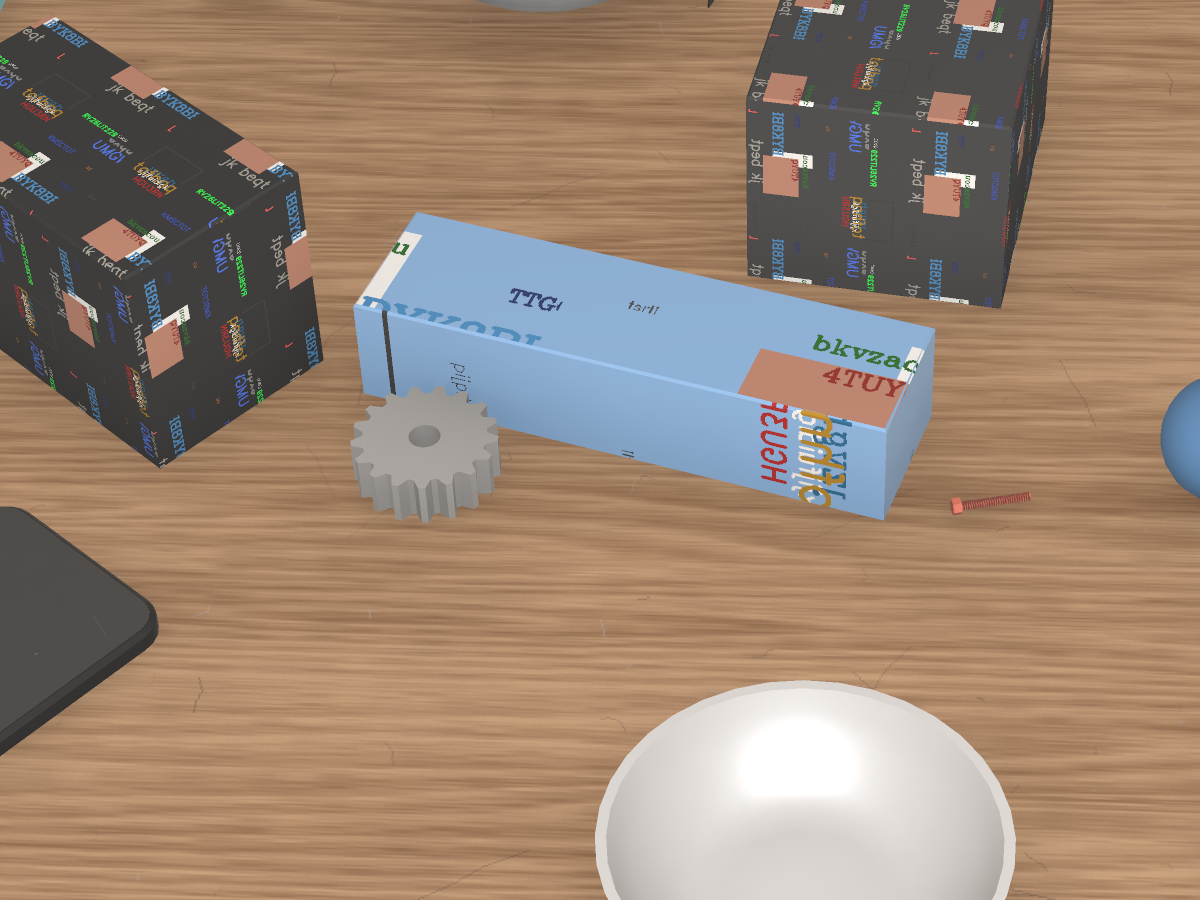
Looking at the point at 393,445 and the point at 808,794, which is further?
the point at 393,445

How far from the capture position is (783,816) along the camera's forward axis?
871 millimetres

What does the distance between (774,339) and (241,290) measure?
16.5cm

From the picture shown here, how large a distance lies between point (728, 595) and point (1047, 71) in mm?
250

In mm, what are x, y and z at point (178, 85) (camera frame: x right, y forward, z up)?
(-151, 1129, 131)

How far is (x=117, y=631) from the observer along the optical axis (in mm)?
926

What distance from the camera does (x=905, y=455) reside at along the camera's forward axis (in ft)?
3.165

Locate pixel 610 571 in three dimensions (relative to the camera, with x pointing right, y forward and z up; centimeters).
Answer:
(0.3, 94.7, -3.7)

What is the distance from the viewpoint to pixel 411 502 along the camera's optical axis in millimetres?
964

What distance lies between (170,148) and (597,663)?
0.695 ft

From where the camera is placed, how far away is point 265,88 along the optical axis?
3.695ft

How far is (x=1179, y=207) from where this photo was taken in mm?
1059

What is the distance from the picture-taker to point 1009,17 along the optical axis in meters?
1.014

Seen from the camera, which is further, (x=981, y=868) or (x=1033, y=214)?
(x=1033, y=214)

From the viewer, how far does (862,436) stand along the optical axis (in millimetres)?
936

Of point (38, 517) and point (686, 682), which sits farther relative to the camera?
point (38, 517)

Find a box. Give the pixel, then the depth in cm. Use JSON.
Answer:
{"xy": [895, 144], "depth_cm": 98.8}

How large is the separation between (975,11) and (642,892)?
0.333m
